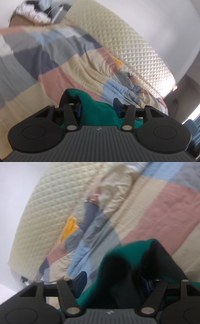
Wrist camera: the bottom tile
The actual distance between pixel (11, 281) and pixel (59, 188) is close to 1290 millimeters.
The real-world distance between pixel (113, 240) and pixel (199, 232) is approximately 292 millimeters.
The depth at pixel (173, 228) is 227 millimeters.
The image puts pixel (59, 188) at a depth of 855 millimeters.
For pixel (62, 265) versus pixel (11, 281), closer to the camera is pixel (62, 265).
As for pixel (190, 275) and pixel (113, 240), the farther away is pixel (113, 240).
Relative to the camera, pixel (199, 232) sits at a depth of 170 millimeters.
